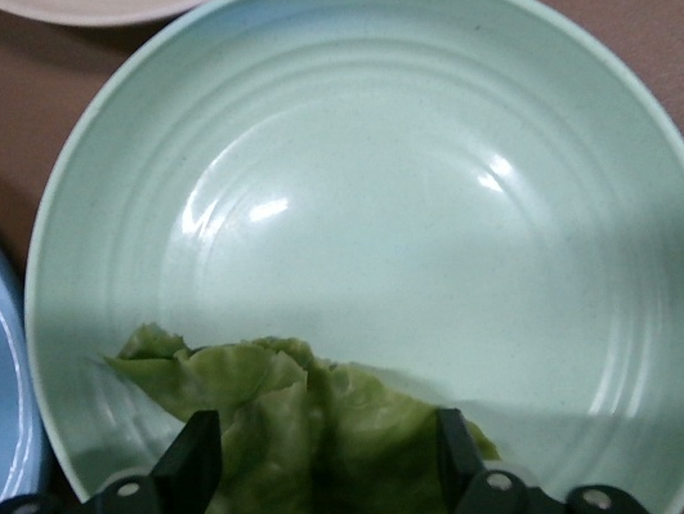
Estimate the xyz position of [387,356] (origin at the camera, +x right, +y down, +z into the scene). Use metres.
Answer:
(0.014, 0.031, 0.158)

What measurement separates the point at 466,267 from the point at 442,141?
0.128 feet

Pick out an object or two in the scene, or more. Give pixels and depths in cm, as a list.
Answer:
- lettuce (313,436): 14.8 cm

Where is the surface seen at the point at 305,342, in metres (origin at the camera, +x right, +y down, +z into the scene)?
(-0.011, 0.027, 0.161)

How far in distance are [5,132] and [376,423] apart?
0.545 feet

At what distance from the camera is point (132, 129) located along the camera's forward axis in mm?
151

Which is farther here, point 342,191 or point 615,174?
point 342,191

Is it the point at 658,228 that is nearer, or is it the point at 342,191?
the point at 658,228

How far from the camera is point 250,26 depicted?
141 mm

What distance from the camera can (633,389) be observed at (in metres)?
0.136

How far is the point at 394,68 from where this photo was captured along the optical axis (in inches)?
5.79

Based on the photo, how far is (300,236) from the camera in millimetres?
161

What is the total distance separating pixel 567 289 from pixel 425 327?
44 mm

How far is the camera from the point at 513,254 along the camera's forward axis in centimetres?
14.8

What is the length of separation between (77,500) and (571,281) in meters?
0.183

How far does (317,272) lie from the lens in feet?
0.527

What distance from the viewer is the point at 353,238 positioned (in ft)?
0.517
